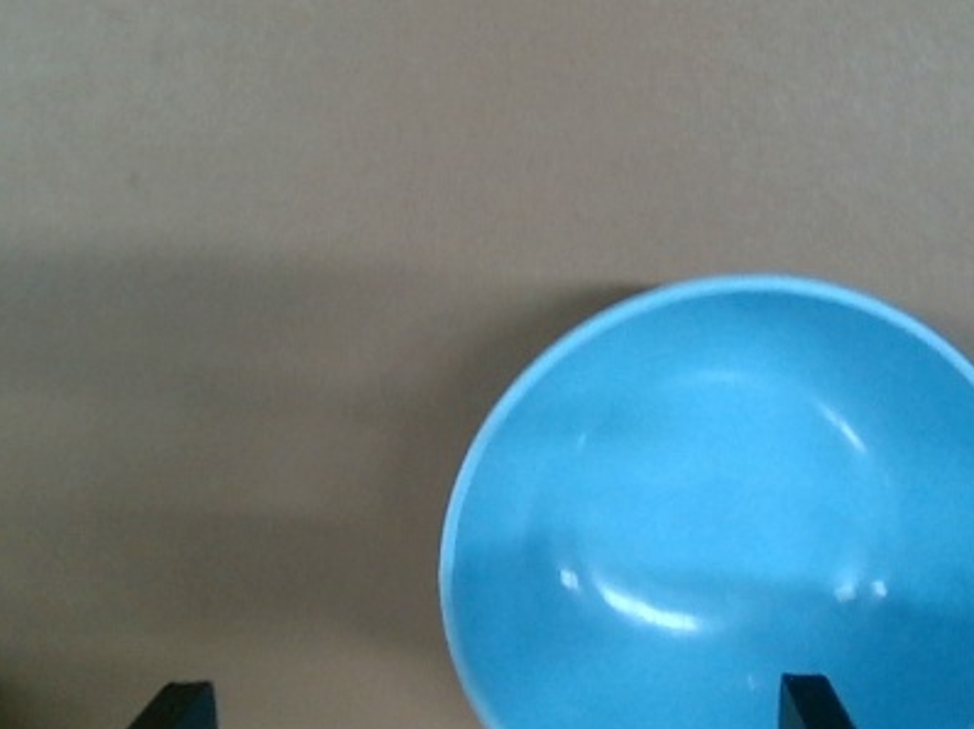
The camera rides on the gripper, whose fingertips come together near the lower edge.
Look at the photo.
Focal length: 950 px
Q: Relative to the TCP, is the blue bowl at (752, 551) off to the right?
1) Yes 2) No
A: 1
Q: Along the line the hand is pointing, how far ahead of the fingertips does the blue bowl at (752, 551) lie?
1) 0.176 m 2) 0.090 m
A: 2
